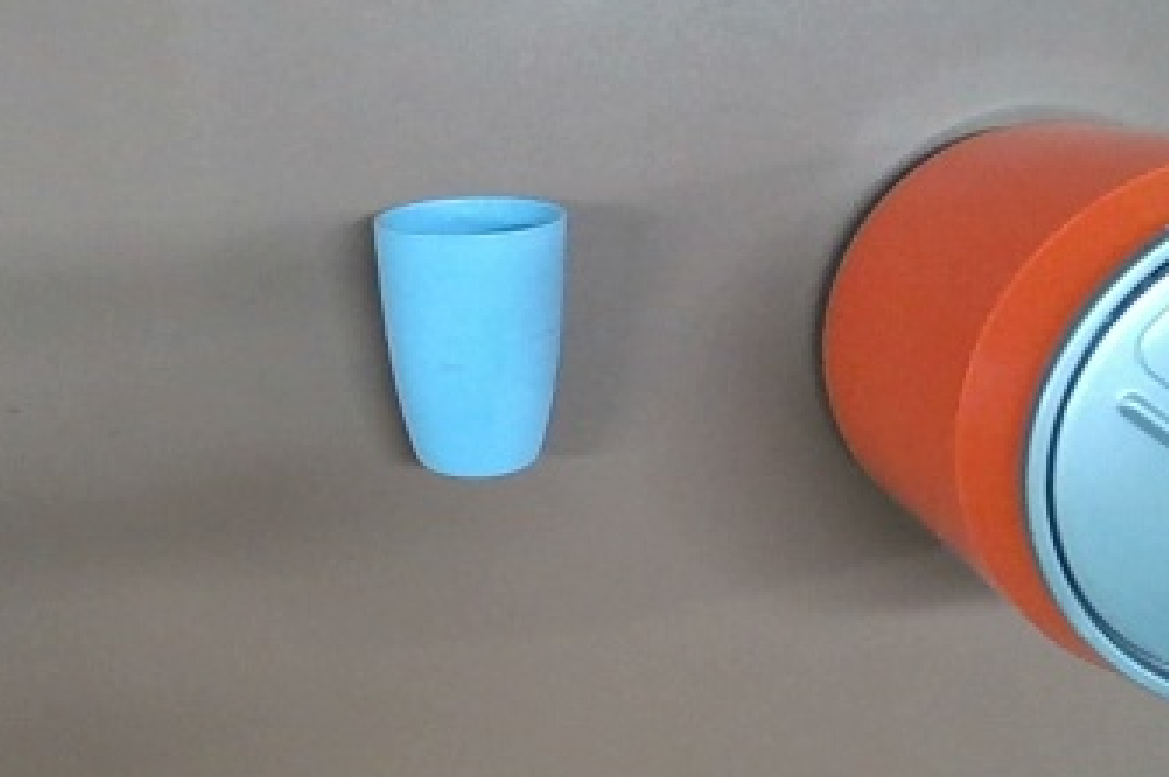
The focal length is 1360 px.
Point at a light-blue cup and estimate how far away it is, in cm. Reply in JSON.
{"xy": [467, 260], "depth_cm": 52.1}
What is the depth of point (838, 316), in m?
0.57
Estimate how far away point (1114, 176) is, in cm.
43.0
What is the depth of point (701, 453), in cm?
61.1
